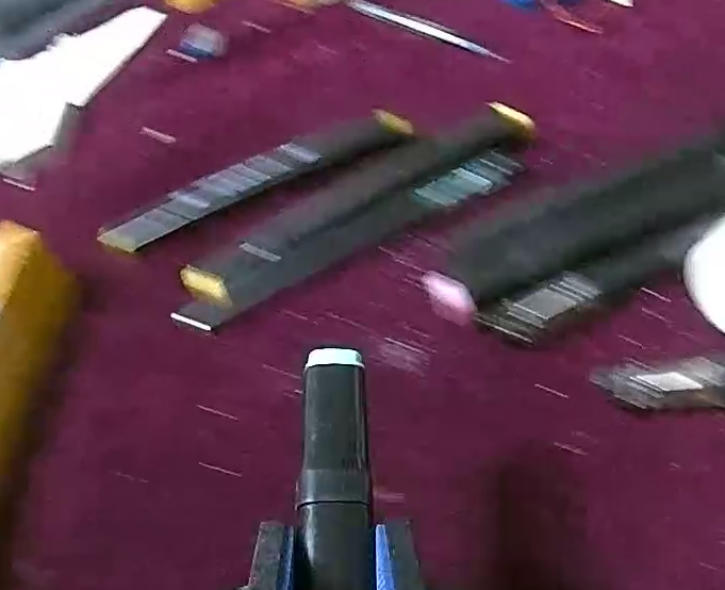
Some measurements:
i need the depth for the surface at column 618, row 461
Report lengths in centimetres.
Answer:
16.2 cm
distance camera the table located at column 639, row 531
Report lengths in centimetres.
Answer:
14.7 cm
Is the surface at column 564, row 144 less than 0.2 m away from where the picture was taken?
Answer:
nope
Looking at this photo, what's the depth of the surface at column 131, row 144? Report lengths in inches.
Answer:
15.6 in
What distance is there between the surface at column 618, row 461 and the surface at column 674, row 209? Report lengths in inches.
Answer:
3.4 in
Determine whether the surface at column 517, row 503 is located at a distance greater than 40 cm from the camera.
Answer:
nope
